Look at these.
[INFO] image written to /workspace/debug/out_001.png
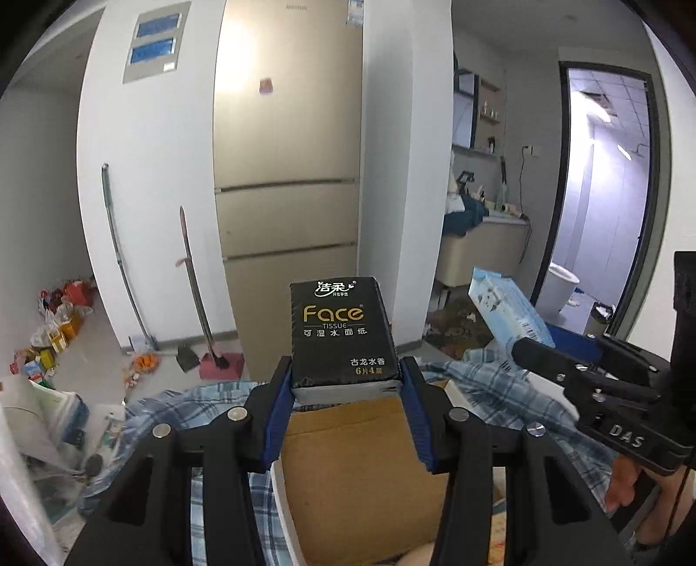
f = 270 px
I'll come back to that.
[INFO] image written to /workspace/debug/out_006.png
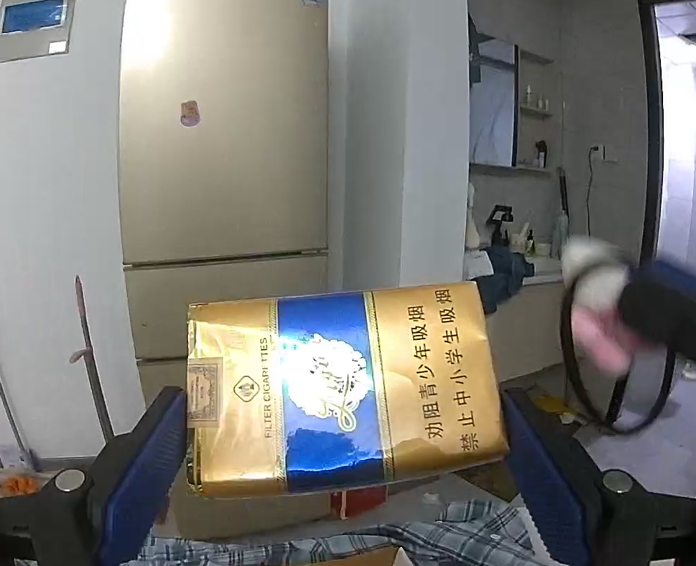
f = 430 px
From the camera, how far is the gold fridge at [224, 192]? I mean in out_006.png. 1000 mm.
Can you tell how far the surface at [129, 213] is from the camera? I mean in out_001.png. 1047 mm.
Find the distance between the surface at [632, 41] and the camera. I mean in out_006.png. 1486 mm.
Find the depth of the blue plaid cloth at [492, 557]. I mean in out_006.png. 405 mm.
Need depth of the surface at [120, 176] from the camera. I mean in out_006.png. 896 mm.
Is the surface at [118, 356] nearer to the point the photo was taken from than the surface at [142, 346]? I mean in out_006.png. No.
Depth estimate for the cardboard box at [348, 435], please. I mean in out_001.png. 302 mm.
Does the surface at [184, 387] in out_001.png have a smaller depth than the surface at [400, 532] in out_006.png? No.
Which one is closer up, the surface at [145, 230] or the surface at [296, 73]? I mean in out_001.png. The surface at [296, 73].
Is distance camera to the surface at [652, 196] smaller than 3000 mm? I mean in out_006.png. Yes.
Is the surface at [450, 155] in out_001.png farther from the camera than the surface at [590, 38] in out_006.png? No.
